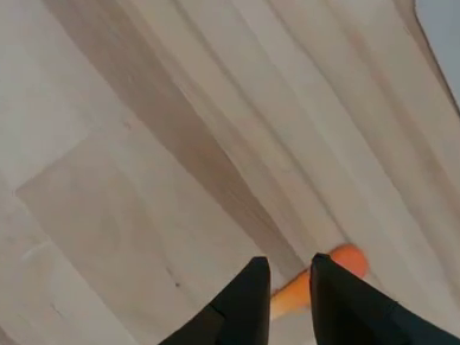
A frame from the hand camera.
Looking down the gripper's axis, the fingertips are behind the orange handle at pixel (289, 300) by 7.5 centimeters.
According to the wrist camera, the orange handle at pixel (289, 300) sits relative to the claw's center line at 6.3 centimeters down.
